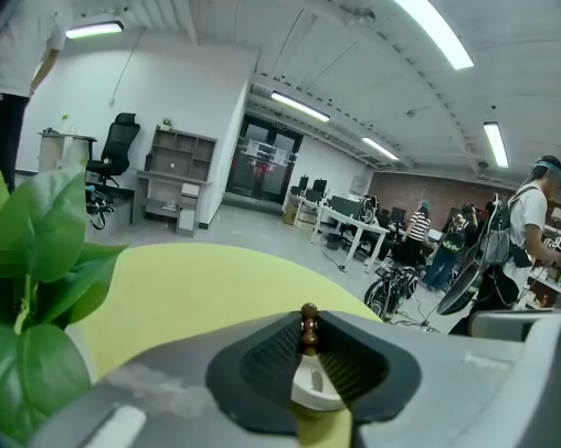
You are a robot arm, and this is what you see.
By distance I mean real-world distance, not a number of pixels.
How far is the spot at pixel (337, 135) away from the spot at pixel (434, 270)? approximately 3.68 meters
Between the spot at pixel (256, 189) and the spot at pixel (276, 145), how far is it? approximately 1.34 meters
Please determine whether the spot at pixel (225, 106) is closer to the camera than the spot at pixel (256, 189). Yes or no? yes
Does the spot at pixel (337, 135) appear closer to the camera than the spot at pixel (169, 104) in this picture? Yes or no? no
the spot at pixel (276, 145) further than 1.9 meters from cam
Yes or no? yes
